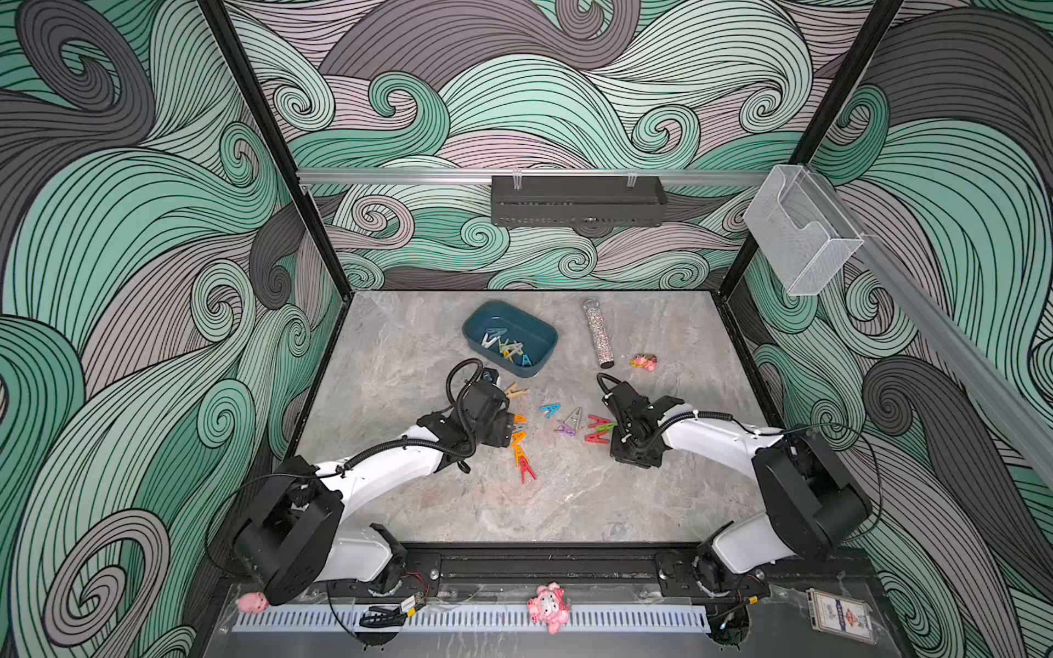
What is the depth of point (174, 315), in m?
0.65
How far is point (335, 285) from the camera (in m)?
1.21
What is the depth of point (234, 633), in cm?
69.7
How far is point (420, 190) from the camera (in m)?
1.02
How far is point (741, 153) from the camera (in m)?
0.94
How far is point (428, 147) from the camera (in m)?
0.93
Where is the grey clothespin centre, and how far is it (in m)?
(574, 421), 0.950 m
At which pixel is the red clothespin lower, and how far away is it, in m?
(525, 466), 0.878 m
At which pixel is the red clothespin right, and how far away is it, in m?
(595, 421), 0.952 m
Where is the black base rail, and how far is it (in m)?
(420, 569), 0.751 m
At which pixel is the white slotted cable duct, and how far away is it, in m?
(324, 618), 0.711 m
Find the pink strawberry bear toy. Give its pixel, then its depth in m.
(643, 360), 1.036 m
